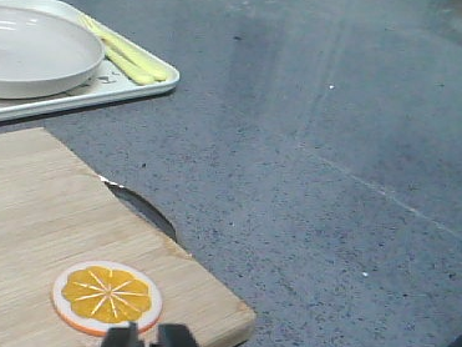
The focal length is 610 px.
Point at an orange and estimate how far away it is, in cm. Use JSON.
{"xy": [97, 295], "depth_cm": 32.0}
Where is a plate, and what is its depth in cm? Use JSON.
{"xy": [34, 54], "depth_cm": 63.2}
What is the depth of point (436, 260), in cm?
43.2
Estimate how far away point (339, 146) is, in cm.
56.0
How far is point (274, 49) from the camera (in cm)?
76.9
